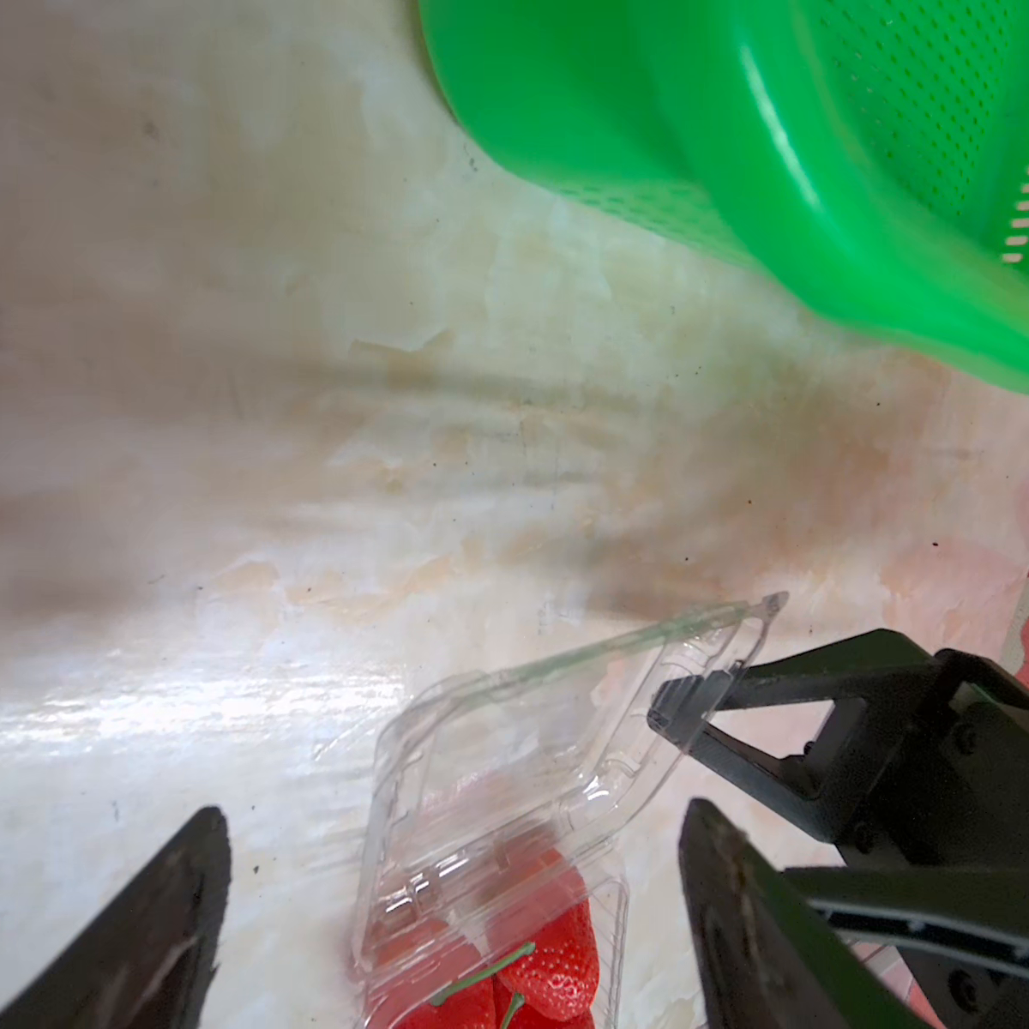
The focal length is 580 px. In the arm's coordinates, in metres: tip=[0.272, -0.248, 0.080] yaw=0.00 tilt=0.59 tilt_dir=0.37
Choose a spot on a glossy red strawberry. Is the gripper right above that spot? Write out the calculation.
Glossy red strawberry: at (551, 977)
Where the gripper would land: (311, 653)
Error right in the picture ≈ 0.064 m
Error up in the picture ≈ -0.117 m
Picture right, in the arm's axes = (cos(yaw), sin(yaw)) = (cos(0.00), sin(0.00)) = (1.000, 0.000)
Picture up, in the arm's axes = (-sin(yaw), cos(yaw)) = (0.000, 1.000)
Move = error right × picture right + error up × picture up = 0.064 × (1.000, 0.000) + (-0.117) × (0.000, 1.000) = (0.064, -0.117) m
New position = tip + move = (0.272, -0.248) + (0.064, -0.117) = (0.336, -0.365) m
Length of the move = √(0.064² + (-0.117)²) = 0.133 m
Lined up (within 0.02 m)? 0.133 ≥ 0.02, so no
